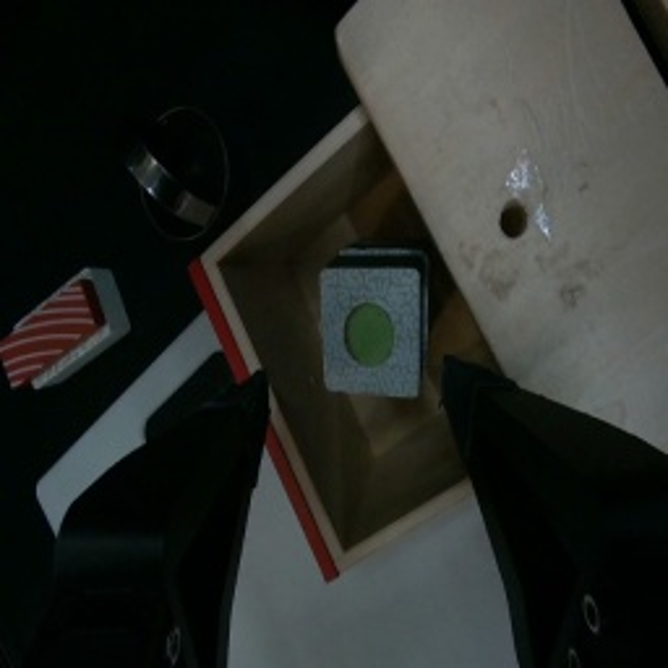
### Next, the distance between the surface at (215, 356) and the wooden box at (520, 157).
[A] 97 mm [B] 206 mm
[B]

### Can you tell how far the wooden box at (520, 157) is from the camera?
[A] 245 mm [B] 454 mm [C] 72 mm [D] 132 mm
[D]

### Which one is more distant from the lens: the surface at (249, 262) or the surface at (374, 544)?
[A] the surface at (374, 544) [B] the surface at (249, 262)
[B]

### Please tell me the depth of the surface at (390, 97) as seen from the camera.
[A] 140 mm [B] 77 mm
[A]

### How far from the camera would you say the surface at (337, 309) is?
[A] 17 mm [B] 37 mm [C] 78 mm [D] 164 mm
[D]

